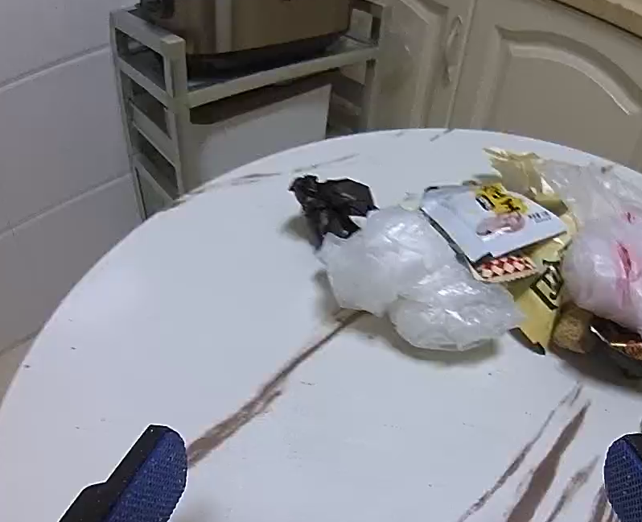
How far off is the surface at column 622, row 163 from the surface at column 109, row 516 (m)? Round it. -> Best guess: 0.88 metres.
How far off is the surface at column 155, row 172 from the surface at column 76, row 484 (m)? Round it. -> Best guess: 0.90 metres.
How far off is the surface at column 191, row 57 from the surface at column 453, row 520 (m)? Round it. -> Best guess: 0.78 metres.
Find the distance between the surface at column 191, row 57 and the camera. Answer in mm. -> About 779 millimetres.
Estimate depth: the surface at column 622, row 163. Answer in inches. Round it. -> It's roughly 29 inches from the lens.
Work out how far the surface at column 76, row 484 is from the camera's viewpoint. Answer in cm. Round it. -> I'd say 19 centimetres.
